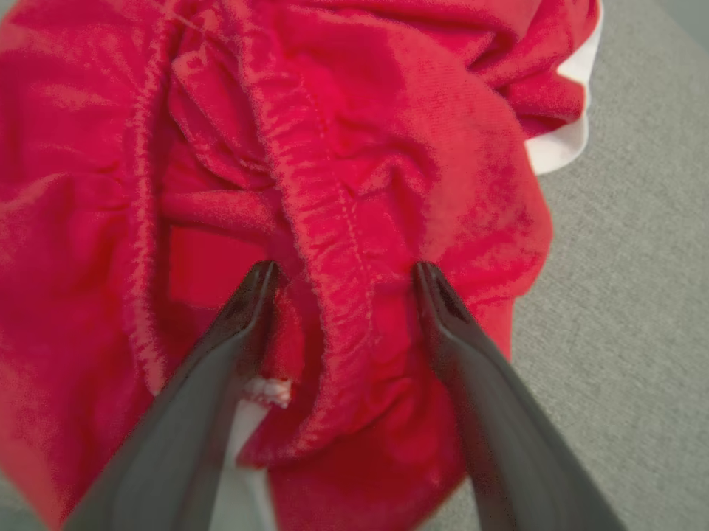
the spot at (89, 262) z-depth = 0.09 metres
the red garment near (32, 192) z-depth = 0.08 metres
the spot at (613, 26) z-depth = 0.18 metres
the spot at (329, 62) z-depth = 0.09 metres
the spot at (43, 57) z-depth = 0.09 metres
the spot at (589, 140) z-depth = 0.15 metres
the spot at (442, 365) distance from the red garment near (32, 192) = 0.10 metres
